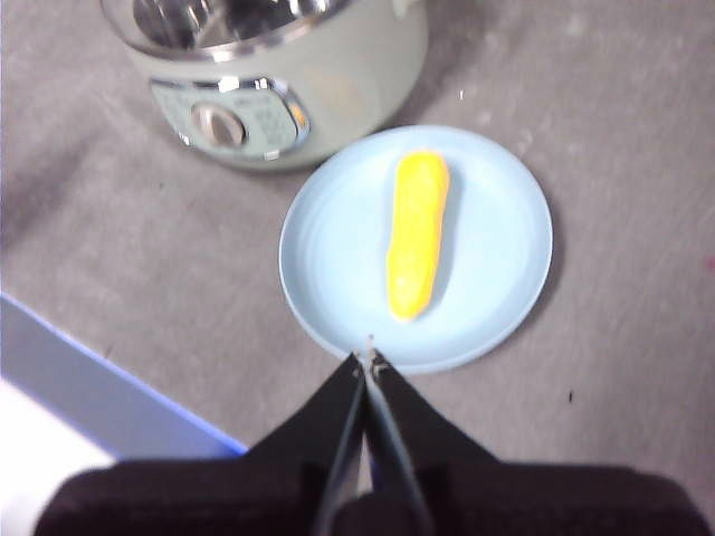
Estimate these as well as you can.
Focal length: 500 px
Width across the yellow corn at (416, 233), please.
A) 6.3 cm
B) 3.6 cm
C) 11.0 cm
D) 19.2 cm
B) 3.6 cm
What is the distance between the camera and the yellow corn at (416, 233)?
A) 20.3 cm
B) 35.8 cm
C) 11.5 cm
B) 35.8 cm
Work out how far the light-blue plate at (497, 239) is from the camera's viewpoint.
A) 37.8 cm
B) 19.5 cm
A) 37.8 cm
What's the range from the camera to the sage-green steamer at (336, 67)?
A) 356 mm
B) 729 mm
A) 356 mm
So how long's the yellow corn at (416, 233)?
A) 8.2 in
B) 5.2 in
B) 5.2 in
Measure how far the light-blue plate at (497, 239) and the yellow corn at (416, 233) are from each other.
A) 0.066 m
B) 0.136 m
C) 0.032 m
A) 0.066 m
